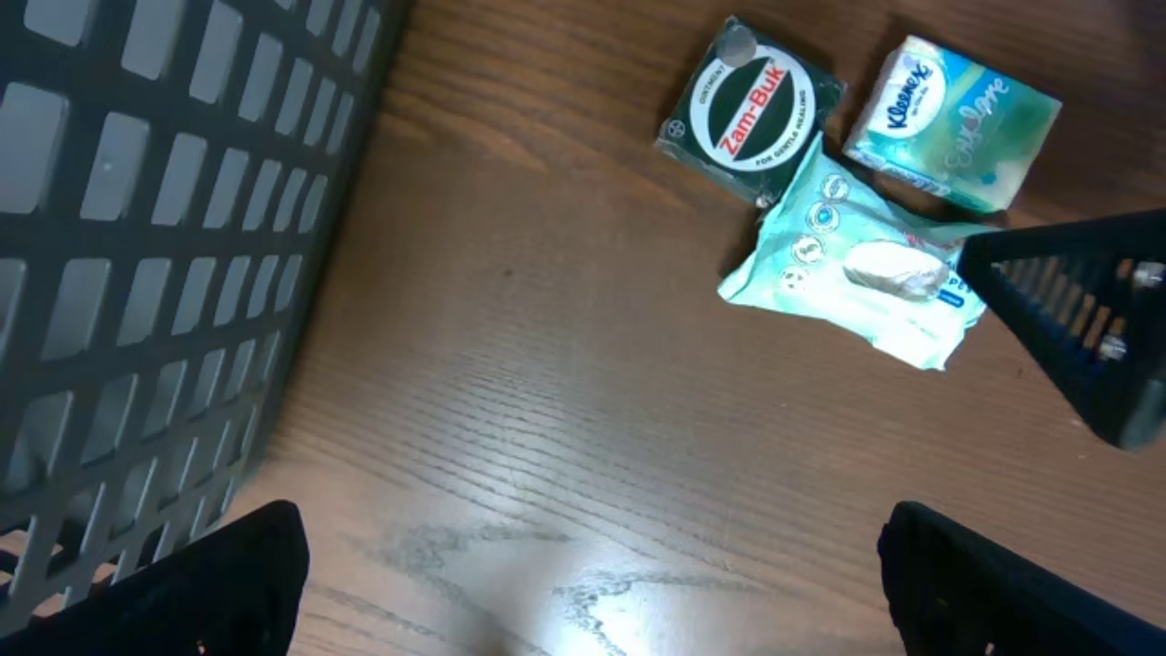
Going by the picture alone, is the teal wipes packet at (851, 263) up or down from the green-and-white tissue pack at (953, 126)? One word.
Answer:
down
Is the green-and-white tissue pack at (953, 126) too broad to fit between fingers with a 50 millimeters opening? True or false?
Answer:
true
